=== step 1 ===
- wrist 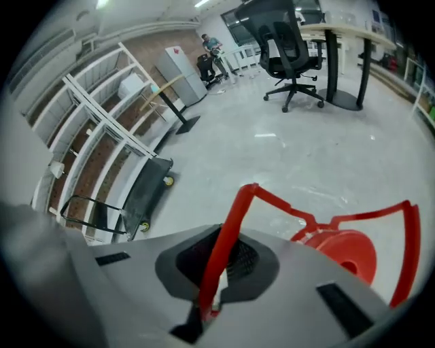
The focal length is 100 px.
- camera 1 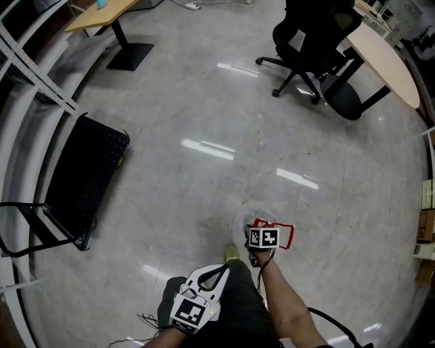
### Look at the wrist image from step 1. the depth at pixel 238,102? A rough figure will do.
1352 millimeters.

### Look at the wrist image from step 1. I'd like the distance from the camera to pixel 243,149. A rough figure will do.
845 millimeters.

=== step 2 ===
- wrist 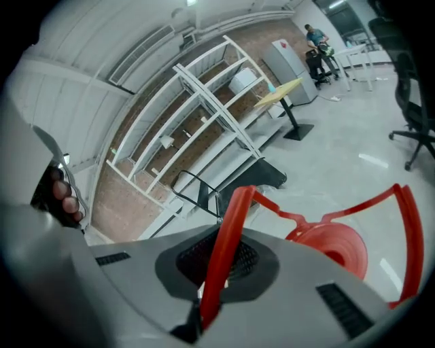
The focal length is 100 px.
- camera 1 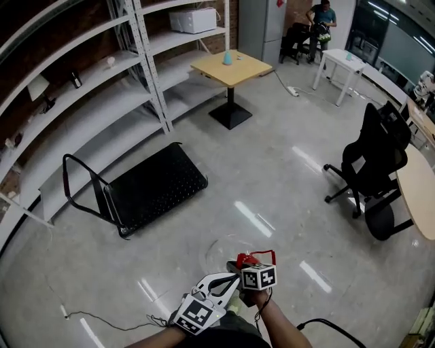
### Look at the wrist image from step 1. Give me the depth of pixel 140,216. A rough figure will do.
759 millimeters.

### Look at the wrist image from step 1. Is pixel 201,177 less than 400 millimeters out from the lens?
Nope.

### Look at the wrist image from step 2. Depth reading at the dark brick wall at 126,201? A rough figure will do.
2517 millimeters.

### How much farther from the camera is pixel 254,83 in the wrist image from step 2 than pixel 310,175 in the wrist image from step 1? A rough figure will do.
818 millimeters.

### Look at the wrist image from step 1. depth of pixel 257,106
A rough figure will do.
1088 millimeters.

